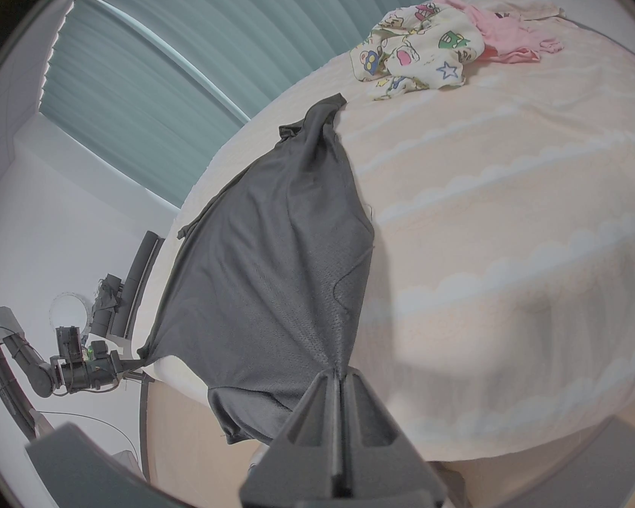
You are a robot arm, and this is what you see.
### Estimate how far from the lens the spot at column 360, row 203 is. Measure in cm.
16.4 cm

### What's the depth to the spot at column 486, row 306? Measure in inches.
3.2 in

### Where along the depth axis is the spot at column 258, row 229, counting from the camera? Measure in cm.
23.3 cm

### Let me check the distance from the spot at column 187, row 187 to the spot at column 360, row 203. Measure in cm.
255.1 cm

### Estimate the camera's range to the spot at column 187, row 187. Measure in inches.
80.4 in

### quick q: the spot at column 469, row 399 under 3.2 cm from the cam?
no

